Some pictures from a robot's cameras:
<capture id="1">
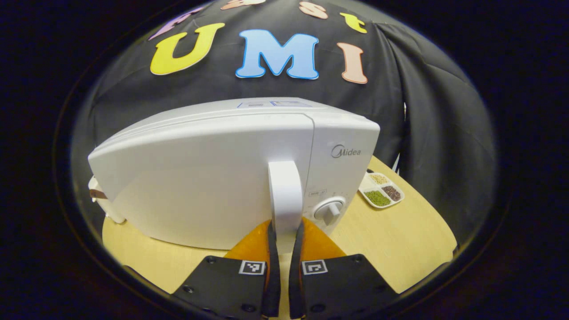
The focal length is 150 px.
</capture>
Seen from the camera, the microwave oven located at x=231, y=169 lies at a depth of 0.116 m.
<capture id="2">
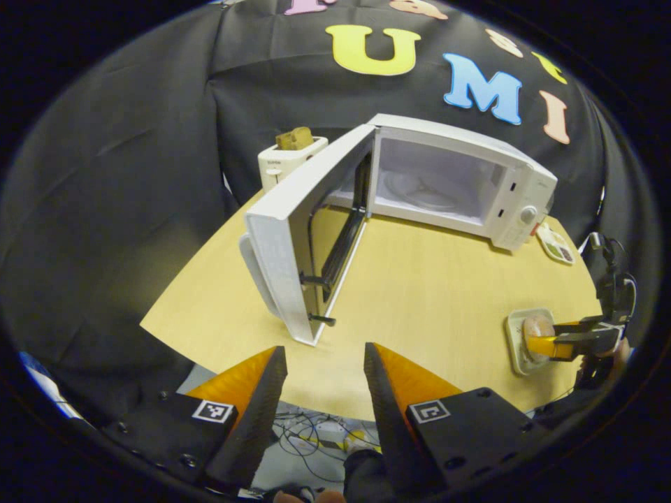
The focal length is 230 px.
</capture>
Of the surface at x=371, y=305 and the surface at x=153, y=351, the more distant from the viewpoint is the surface at x=153, y=351.
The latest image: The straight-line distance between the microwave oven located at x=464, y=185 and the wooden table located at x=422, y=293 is 0.445 m.
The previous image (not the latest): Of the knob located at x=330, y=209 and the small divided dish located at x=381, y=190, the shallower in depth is the knob.
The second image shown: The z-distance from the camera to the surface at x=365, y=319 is 0.333 m.
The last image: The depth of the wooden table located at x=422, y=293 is 0.372 m.
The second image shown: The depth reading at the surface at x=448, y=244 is 0.476 m.
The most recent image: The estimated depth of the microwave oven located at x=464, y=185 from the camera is 0.573 m.
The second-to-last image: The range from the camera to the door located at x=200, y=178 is 0.115 m.
